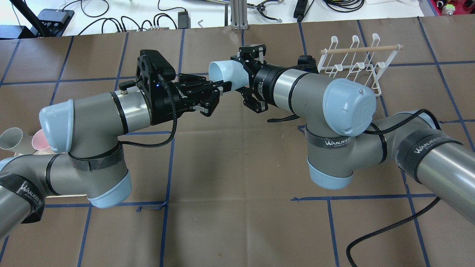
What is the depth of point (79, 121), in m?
0.387
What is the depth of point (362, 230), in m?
0.739
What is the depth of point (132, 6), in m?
1.285
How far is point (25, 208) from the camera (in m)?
0.403
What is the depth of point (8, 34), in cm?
116.9
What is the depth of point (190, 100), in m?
0.483
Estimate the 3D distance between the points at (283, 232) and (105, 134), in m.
0.550
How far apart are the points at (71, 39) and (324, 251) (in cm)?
126.1
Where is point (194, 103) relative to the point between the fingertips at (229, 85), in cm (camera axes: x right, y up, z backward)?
-6.1, -4.8, 7.9
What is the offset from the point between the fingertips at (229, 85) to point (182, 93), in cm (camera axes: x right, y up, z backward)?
-8.7, -2.8, 6.5
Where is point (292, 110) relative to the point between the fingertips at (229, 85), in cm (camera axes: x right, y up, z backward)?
11.1, -6.5, 12.5
